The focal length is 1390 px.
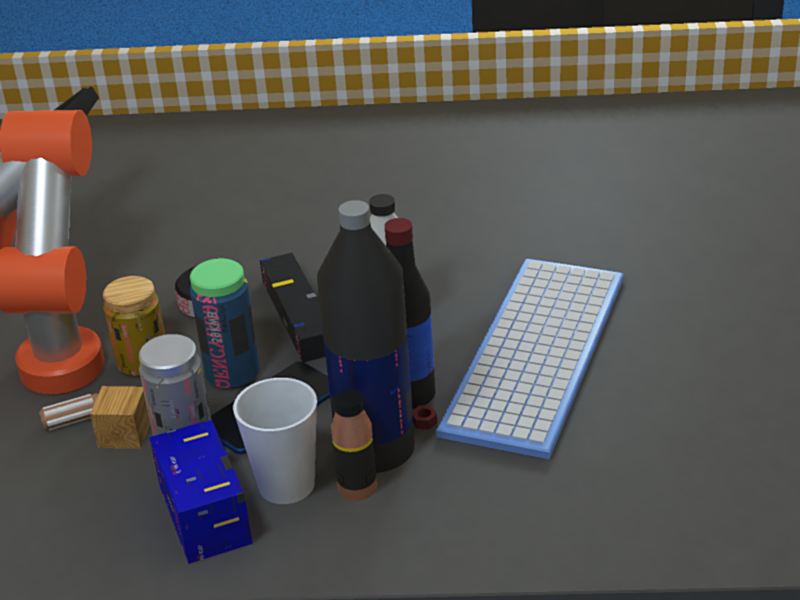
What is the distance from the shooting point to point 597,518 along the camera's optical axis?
1.439 meters

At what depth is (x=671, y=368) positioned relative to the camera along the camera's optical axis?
163.5cm

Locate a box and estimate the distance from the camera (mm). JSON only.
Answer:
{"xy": [201, 491], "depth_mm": 1400}

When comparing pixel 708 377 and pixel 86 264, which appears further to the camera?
pixel 86 264

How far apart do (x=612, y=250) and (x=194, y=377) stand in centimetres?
64.1

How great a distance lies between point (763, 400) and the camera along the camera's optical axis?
157.8cm

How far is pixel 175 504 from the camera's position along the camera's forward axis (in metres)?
1.387

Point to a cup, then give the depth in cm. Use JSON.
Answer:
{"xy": [284, 447], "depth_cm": 142.7}

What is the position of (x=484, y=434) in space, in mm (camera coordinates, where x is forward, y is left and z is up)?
(1536, -93, -149)

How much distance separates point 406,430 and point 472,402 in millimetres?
107

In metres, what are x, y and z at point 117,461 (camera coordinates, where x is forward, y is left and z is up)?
(1.557, 0.316, -0.181)

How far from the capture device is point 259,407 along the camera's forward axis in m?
1.485

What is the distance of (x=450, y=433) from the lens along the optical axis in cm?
154.5

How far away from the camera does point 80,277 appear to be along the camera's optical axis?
163.7cm

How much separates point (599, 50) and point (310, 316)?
2.465 ft

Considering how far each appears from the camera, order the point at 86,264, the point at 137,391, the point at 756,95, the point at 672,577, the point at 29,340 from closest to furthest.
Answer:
the point at 672,577 → the point at 137,391 → the point at 29,340 → the point at 86,264 → the point at 756,95

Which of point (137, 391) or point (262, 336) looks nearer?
point (137, 391)

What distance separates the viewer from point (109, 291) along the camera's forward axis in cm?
163.9

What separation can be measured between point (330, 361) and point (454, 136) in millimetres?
762
